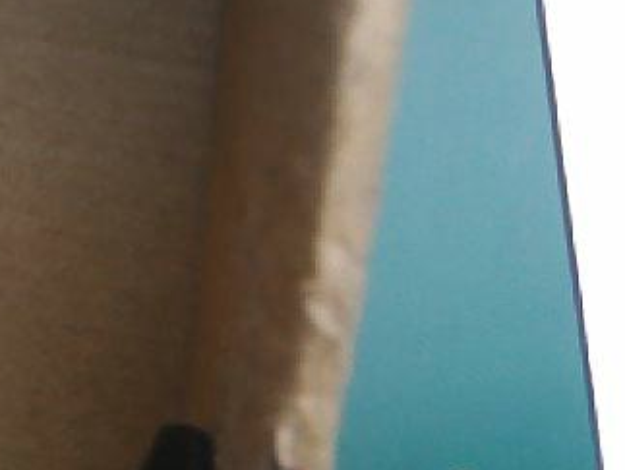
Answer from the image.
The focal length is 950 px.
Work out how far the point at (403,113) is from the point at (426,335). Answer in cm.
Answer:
6.1 cm
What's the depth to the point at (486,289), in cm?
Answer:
Its depth is about 26.9 cm.
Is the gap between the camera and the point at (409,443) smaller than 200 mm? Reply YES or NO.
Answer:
NO
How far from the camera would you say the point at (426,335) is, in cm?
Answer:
I'd estimate 26.5 cm.
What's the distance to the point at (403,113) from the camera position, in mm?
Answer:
Roughly 258 mm.
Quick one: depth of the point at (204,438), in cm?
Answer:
11.3 cm from the camera.
